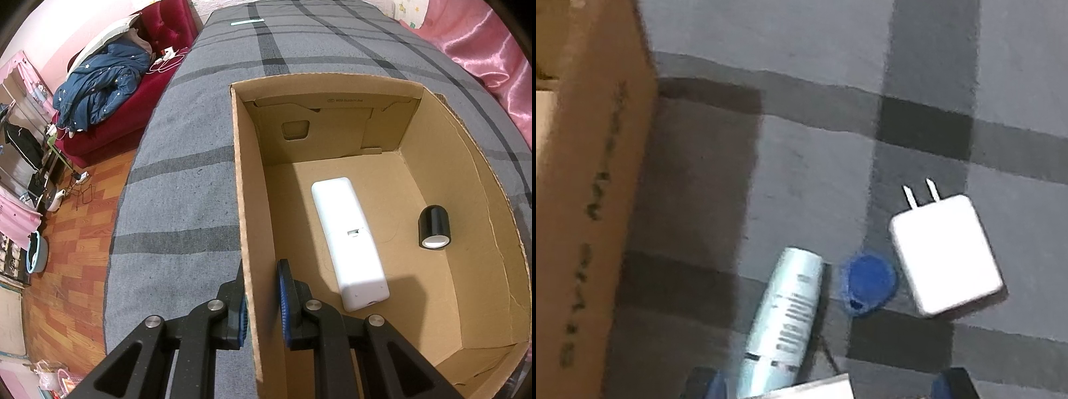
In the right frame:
The larger white charger @ (x=945, y=255) is approximately 45 millimetres in width.
In camera coordinates, the pale blue tube @ (x=780, y=320) has a depth of 263 millimetres.
The real width of the blue key fob @ (x=869, y=282) is roughly 30 millimetres.
The depth at the box @ (x=561, y=259) is 197 millimetres.
In camera coordinates, the blue key fob @ (x=869, y=282) has a depth of 285 millimetres.
In this image, the depth of the larger white charger @ (x=945, y=255) is roughly 274 millimetres.
